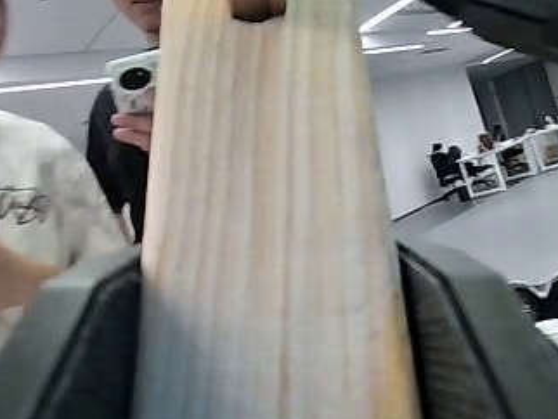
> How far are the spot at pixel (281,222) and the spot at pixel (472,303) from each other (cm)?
3.1 centimetres
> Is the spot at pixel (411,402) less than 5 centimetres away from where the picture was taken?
Nope
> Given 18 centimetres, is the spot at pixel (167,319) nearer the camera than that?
Yep
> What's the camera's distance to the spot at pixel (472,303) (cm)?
6.8 centimetres
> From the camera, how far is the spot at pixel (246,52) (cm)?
10.2 centimetres
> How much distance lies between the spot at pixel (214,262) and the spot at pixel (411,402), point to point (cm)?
3.5 centimetres
